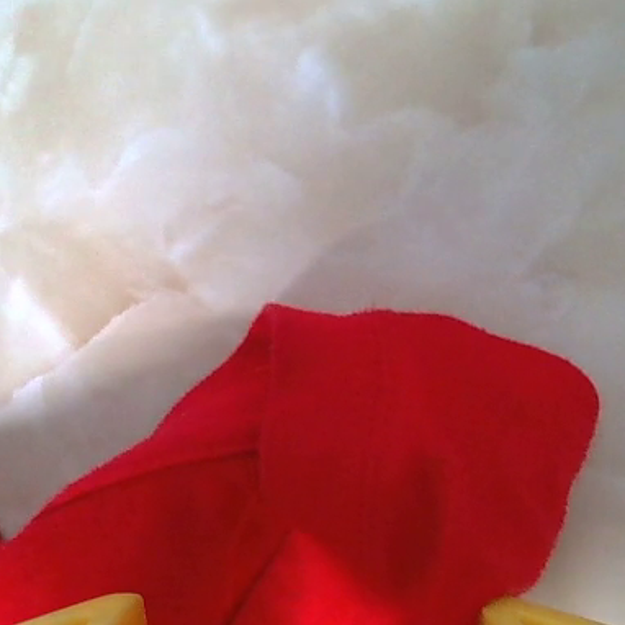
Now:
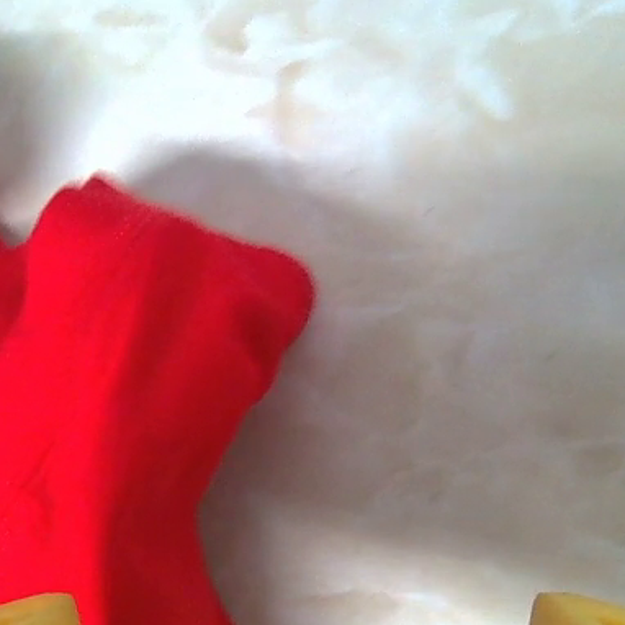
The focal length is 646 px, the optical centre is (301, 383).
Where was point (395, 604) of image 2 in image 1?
out of view
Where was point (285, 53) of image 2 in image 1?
out of view
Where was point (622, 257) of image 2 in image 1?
out of view
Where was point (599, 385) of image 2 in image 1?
out of view
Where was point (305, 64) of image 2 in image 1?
out of view
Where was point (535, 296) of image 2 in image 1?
out of view
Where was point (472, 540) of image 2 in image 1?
out of view
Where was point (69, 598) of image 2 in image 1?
on the gripper
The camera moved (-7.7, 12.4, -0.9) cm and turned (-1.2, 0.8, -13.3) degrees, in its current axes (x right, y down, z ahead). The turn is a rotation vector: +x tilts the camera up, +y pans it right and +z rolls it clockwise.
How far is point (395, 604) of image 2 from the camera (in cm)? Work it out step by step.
Match in image 1: out of view, so can't triangulate
Estimated depth ≈ 14.0 cm
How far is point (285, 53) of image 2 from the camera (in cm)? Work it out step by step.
Match in image 1: out of view, so can't triangulate
Estimated depth ≈ 16.2 cm
